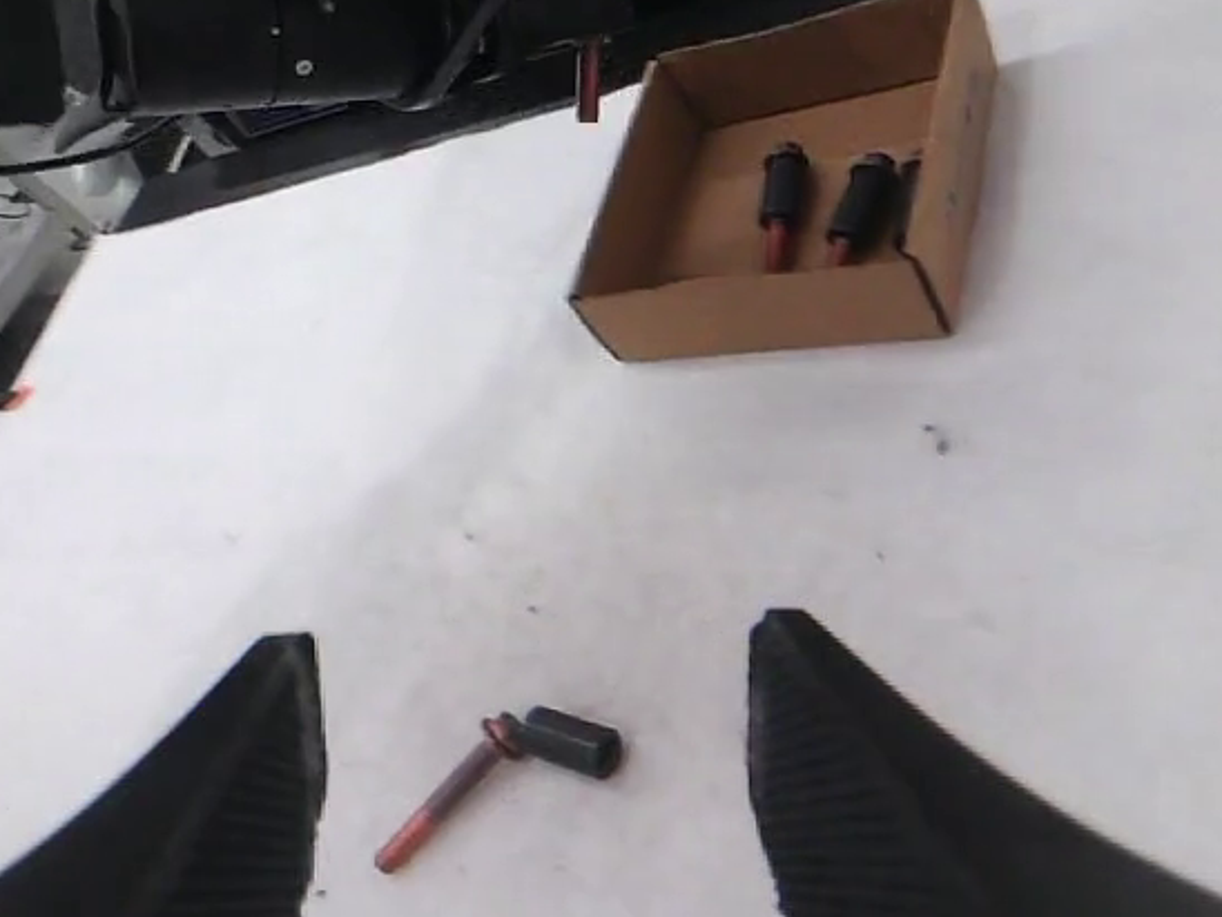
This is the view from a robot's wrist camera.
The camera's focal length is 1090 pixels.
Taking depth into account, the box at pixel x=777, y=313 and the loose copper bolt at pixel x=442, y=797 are 0.223 m apart.
